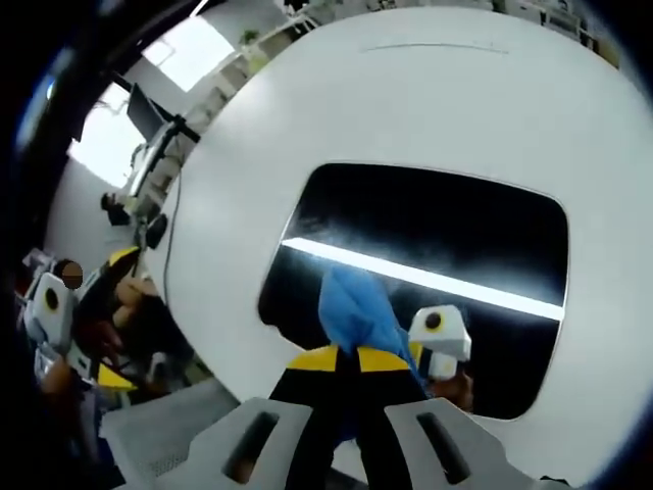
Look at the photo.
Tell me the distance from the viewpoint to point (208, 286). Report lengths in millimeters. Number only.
228

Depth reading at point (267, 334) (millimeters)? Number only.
170

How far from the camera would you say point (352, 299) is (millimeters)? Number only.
115

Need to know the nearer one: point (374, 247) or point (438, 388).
point (438, 388)

